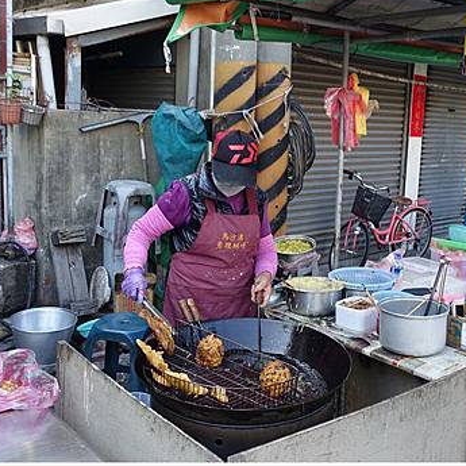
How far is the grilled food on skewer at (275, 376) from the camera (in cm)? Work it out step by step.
Opposite edges: (276, 359), (276, 397)
True size ≈ 17.8 cm
Size in pixels = 397 - 359 = 38 px
Focal length ≈ 630 px
Distance = focal length * true size / size in pixels = 630 * 17.8 / 38 = 295.1 cm
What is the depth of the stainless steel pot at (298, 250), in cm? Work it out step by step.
Opposite edges: (276, 248), (316, 248)
True size ≈ 35.7 cm
Size in pixels = 316 - 276 = 40 px
Distance = focal length * true size / size in pixels = 630 * 35.7 / 40 = 562.3 cm
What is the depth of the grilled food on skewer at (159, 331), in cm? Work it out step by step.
Opposite edges: (141, 307), (170, 354)
True size ≈ 27.7 cm
Size in pixels = sqrt((170 - 141)^2 + (354 - 307)^2) = 55 px
Distance = focal length * true size / size in pixels = 630 * 27.7 / 55 = 317.3 cm
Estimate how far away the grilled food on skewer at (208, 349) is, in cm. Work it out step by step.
Opposite edges: (210, 333), (210, 368)
True size ≈ 17.3 cm
Size in pixels = 368 - 333 = 35 px
Distance = focal length * true size / size in pixels = 630 * 17.3 / 35 = 311.4 cm
